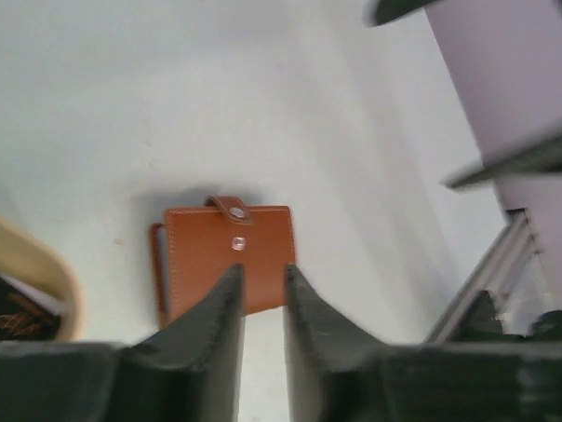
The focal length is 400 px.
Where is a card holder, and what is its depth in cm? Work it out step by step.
Location: (220, 235)
Edge pixels: (152, 266), (294, 245)
Apparent span = sqrt((294 - 152)^2 + (266 - 245)^2) = 144 px
Real span: about 10.4 cm
Depth = focal length * real span / apparent span = 400 * 10.4 / 144 = 28.9 cm
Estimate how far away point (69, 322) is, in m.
0.20
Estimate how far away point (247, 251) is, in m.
0.28
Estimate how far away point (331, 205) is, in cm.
37.6
